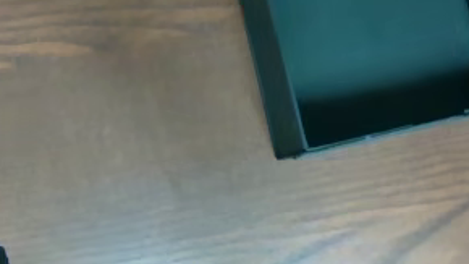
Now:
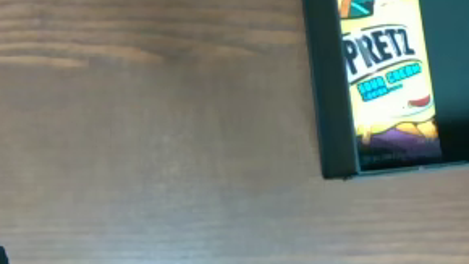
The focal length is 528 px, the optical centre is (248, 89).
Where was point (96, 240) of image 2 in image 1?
[47, 243]
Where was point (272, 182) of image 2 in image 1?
[220, 159]
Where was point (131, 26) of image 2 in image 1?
[56, 20]
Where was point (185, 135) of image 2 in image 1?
[125, 124]
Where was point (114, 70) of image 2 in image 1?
[43, 67]
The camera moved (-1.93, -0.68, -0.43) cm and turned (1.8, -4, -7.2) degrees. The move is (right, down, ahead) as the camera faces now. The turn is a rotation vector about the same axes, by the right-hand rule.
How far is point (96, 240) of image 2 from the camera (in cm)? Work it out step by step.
Match in image 1: (47, 243)
Lens distortion: small
With the camera's turn undone = (47, 243) rotated by (-1.8, 4, 7.2) degrees = (68, 233)
Shift in x = 68 − 96 = -28 px
Pixels from centre = 68 − 248 = -180 px
Depth = (focal length × move right − pixels from centre × move ahead) ÷ shift = (528 × (-1.93) − (-180) × (-0.43)) ÷ (-28) = (-1019.04 − 77.4) ÷ (-28) = -1096.44 ÷ (-28) = 39.2 cm
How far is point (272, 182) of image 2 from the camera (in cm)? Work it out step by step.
Match in image 1: (220, 159)
Lens distortion: small
With the camera's turn undone = (220, 159) rotated by (-1.8, 4, 7.2) degrees = (247, 174)
Shift in x = 247 − 272 = -25 px
Pixels from centre = 247 − 248 = -1 px
Depth = (focal length × move right − pixels from centre × move ahead) ÷ shift = (528 × (-1.93) − (-1) × (-0.43)) ÷ (-25) = (-1019.04 − 0.43) ÷ (-25) = -1019.47 ÷ (-25) = 40.8 cm
